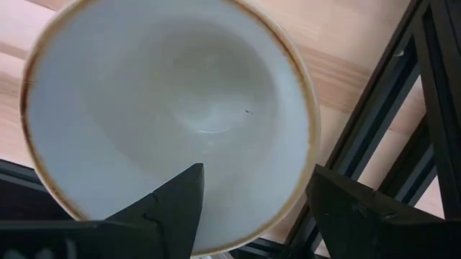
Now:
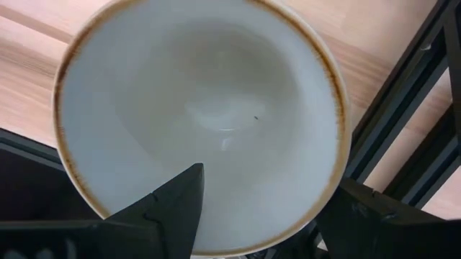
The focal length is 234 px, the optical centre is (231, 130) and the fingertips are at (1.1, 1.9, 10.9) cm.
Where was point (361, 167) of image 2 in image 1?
[352, 170]
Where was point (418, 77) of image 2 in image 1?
[396, 80]
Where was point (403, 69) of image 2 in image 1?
[381, 74]
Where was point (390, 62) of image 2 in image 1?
[368, 68]
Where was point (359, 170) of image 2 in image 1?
[350, 172]
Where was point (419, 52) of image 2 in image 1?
[394, 58]
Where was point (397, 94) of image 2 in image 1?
[377, 99]
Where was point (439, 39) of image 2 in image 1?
[410, 45]
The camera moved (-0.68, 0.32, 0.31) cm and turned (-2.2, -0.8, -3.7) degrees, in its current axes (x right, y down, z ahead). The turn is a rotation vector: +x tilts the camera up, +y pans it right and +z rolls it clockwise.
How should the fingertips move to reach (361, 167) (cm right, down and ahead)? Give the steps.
Match in image 1: (352, 170)
Lens distortion: small
With the camera's turn undone = (352, 170) rotated by (2.2, 0.8, 3.7) degrees = (353, 169)
Disparity in x = 353 − 361 = -8 px, too small to triangulate
Depth by eye ≈ 18.2 cm
Right of the camera = (x − centre x) × depth / focal length = (361 − 231) × 18.2 / 234 = 10.1 cm
Down from the camera = (y − centre y) × depth / focal length = (167 − 130) × 18.2 / 234 = 2.9 cm
Offset = (right, down, depth) − fingertips = (10.1, 2.9, 18.2) − (1.1, 1.9, 10.9) = (9.0, 1.0, 7.3) cm
Between the fingers? no
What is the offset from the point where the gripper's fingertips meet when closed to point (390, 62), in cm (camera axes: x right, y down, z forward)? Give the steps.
Match in image 1: (368, 68)
Lens distortion: small
With the camera's turn undone = (368, 68) rotated by (2.2, 0.8, 3.7) degrees = (378, 67)
Disparity in x = 378 − 390 = -12 px
Pixels from centre = 378 − 231 = 147 px
Depth = (focal length × move right − pixels from centre × move ahead) / disparity = (234 × (-0.68) − 147 × 0.31) / (-12) = (-159.12 − 45.57) / (-12) = -204.69 / (-12) = 17.1 cm
Right of the camera ≈ 11.7 cm
Down from the camera ≈ -5.1 cm
Offset = (right, down, depth) − fingertips = (11.7, -5.1, 17.1) − (1.1, 1.9, 10.9) = (10.6, -7.0, 6.2) cm
Between the fingers? no
